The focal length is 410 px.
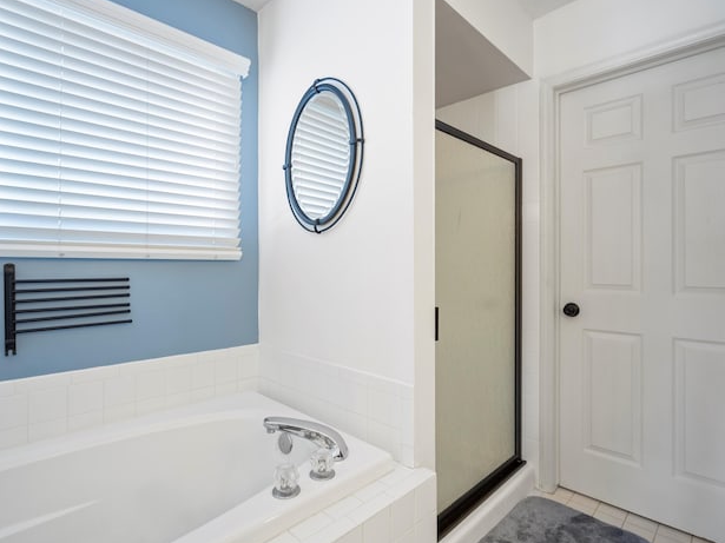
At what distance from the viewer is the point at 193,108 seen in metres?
1.80

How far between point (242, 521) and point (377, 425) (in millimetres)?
582

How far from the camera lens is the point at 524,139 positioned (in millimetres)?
2153

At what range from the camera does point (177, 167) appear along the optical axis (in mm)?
1753

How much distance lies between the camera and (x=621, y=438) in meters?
1.94

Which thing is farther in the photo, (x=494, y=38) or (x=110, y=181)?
(x=494, y=38)

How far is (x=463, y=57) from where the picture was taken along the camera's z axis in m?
2.00

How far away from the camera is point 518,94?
7.21 ft

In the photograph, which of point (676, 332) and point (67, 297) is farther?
point (676, 332)

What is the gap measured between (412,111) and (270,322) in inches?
46.1

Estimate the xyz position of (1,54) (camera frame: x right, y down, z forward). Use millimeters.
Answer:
(-1192, -716, 1329)

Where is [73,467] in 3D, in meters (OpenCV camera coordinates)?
(-0.96, 0.65, 1.34)

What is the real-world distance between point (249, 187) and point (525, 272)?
148cm

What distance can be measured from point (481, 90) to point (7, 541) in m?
2.74

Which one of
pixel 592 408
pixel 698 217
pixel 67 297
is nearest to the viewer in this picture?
pixel 67 297

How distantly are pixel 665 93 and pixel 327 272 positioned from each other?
1.68 metres

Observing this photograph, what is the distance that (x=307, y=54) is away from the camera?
174cm

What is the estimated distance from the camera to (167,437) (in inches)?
60.5

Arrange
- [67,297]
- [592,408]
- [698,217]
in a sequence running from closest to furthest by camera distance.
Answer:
[67,297] → [698,217] → [592,408]

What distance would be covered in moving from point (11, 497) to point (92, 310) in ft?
2.05

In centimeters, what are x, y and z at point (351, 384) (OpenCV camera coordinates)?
(-4, 43, 154)

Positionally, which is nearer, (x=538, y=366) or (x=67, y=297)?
(x=67, y=297)

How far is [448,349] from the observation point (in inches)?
64.2
